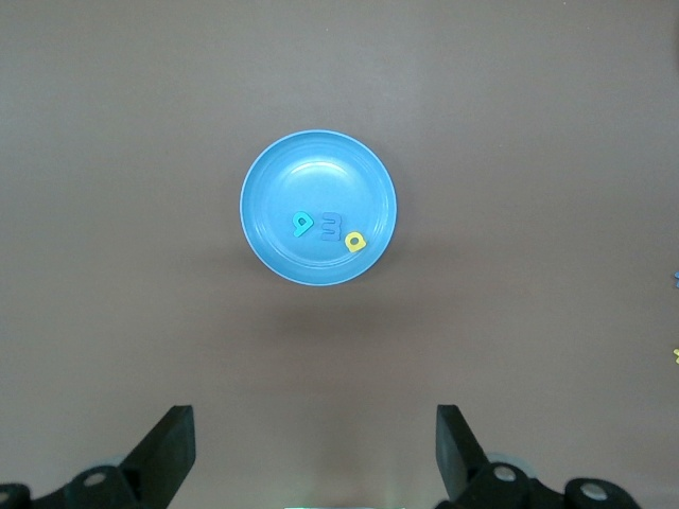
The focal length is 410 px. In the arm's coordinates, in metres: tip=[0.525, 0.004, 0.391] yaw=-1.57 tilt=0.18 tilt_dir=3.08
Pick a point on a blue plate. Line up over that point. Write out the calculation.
Blue plate: at (316, 195)
Where the gripper would land: (337, 229)
Gap right in the image: about -0.027 m
Gap up in the image: about 0.044 m
Image right, in the arm's axes = (cos(yaw), sin(yaw)) = (cos(-1.57), sin(-1.57)) = (0.001, -1.000)
Image up, in the arm's axes = (-sin(yaw), cos(yaw)) = (1.000, 0.001)
Move = gap right * image right + gap up * image up = -0.027 * (0.001, -1.000) + 0.044 * (1.000, 0.001) = (0.044, 0.027) m
Goal = tip + move = (0.525, 0.004) + (0.044, 0.027) = (0.569, 0.031) m
Distance to move = sqrt(0.044^2 + 0.027^2) = 0.052 m
Lined up already (within 0.02 m)? 0.052 >= 0.02, so no
